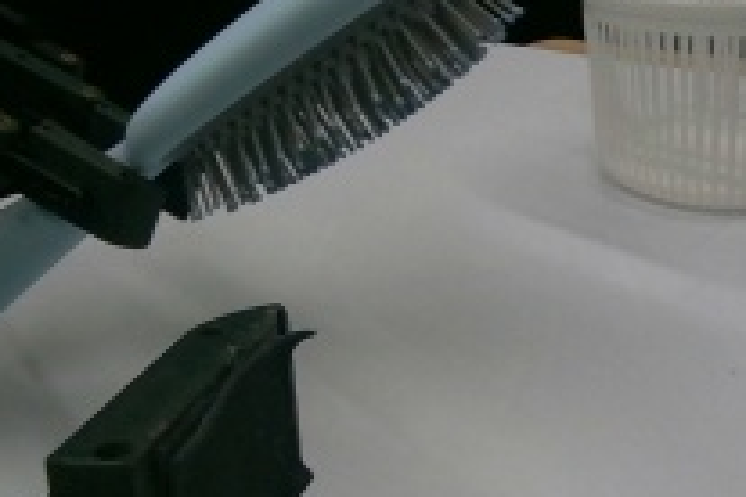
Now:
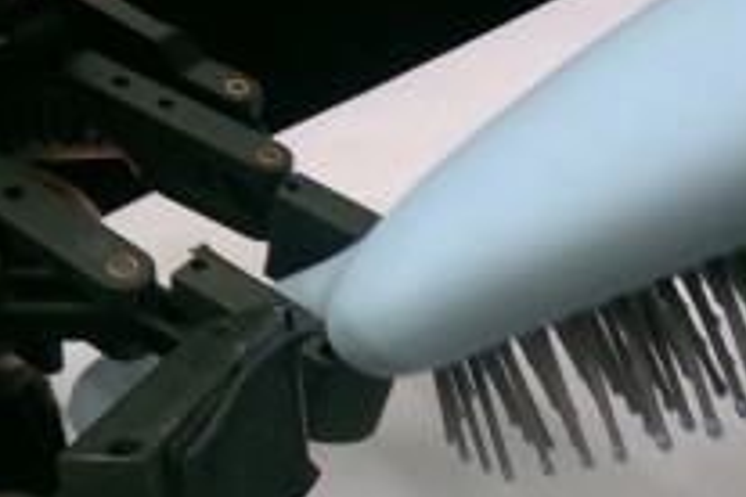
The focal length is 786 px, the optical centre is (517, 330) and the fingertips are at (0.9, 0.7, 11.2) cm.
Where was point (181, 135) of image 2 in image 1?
[32, 74]
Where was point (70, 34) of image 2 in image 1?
out of view
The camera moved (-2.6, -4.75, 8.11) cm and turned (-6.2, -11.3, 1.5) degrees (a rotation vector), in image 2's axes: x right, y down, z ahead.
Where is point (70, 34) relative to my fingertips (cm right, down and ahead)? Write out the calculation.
Same point in image 1: out of view, so can't triangulate
Depth ≈ 15.5 cm
Right of the camera = (x − centre x) × depth / focal length = (70 − 517) × 15.5 / 786 = -8.8 cm
Down from the camera = (y − centre y) × depth / focal length = (34 − 330) × 15.5 / 786 = -5.8 cm
From the fingertips = (right, down, depth) − fingertips = (-8.8, -5.8, 15.5) − (0.9, 0.7, 11.2) = (-9.7, -6.5, 4.3) cm
Between the fingers? no
